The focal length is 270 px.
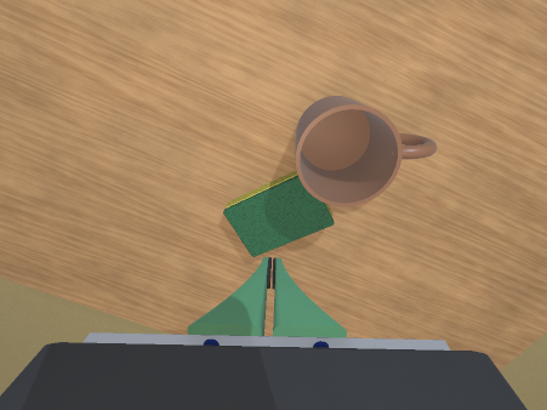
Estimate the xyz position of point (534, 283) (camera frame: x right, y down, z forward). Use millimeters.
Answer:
(306, 92, 316)

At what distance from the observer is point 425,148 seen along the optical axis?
0.193 meters

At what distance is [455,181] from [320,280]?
0.602ft

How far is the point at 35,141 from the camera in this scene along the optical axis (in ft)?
0.943

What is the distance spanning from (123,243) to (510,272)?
0.455m

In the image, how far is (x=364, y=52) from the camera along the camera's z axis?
0.229m

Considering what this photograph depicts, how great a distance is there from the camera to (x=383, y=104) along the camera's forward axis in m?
0.246

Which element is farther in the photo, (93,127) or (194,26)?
(93,127)

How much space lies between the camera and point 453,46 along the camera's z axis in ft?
0.728

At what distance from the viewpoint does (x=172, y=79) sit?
25.1 cm

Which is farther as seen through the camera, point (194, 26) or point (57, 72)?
point (57, 72)

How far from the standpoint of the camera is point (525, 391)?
1373 millimetres

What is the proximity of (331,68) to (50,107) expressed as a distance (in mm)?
271

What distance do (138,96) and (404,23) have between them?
0.794 feet

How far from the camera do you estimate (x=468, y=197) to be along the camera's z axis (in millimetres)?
277

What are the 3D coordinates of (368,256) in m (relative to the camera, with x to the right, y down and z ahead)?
(0.111, 0.060, 0.317)
